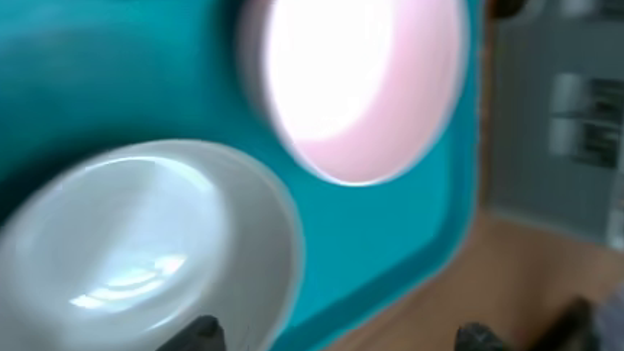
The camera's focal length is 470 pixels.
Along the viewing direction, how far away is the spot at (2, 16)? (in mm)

~168 mm.

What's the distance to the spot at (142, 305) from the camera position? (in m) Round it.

~0.22 m.

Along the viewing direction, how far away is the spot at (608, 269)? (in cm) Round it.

~64 cm.

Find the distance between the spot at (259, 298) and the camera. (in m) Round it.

~0.23 m.

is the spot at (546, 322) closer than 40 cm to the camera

No.

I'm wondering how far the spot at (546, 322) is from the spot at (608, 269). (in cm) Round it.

~17 cm.

